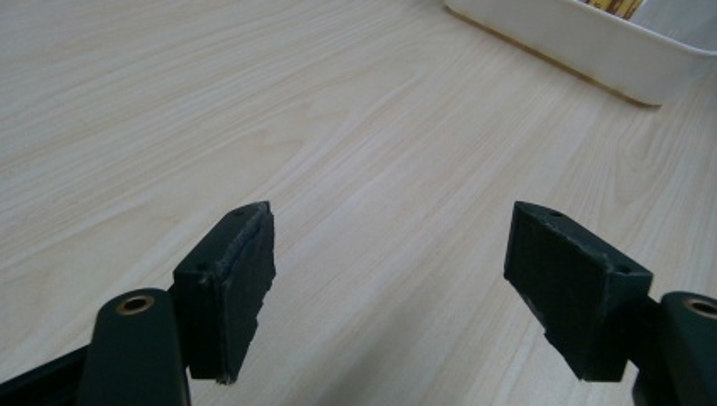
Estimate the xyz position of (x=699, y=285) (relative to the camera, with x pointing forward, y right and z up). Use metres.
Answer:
(0.188, 0.175, -0.042)

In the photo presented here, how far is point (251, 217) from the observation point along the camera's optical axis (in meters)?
0.091

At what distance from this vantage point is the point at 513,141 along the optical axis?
24.2 centimetres

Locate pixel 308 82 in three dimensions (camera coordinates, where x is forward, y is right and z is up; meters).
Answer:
(0.255, -0.035, 0.084)

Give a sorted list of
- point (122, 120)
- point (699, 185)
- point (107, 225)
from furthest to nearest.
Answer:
point (699, 185), point (122, 120), point (107, 225)

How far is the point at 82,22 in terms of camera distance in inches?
10.55

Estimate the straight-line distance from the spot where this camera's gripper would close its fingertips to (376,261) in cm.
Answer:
6.4

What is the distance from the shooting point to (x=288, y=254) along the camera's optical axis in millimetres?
171

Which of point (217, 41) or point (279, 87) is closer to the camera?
point (279, 87)

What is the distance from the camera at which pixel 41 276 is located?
15.1 cm

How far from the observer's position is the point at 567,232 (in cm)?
8.1

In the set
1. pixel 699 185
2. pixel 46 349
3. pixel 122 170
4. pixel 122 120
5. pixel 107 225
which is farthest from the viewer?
pixel 699 185

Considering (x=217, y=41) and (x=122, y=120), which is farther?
(x=217, y=41)

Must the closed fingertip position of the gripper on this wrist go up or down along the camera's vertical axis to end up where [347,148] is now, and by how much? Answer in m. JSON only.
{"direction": "up", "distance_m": 0.040}

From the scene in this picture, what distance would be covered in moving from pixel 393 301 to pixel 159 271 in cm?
10.2

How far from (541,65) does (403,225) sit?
0.221 metres

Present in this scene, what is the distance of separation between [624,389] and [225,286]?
16.2 cm

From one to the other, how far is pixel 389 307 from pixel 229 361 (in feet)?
0.326

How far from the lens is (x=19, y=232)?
0.161m

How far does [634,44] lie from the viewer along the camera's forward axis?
0.260 meters

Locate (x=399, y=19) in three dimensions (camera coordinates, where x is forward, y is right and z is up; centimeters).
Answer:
(33.0, 3.7, 16.6)

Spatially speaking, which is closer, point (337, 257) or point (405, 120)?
point (337, 257)

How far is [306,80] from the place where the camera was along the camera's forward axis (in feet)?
0.840

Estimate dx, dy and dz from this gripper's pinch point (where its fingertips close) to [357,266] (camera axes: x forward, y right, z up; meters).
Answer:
(0.058, -0.010, -0.022)

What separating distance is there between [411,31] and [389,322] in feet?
0.855

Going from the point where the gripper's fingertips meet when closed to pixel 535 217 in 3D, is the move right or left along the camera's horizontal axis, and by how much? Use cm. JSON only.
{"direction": "right", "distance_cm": 3.4}

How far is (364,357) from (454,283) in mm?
55
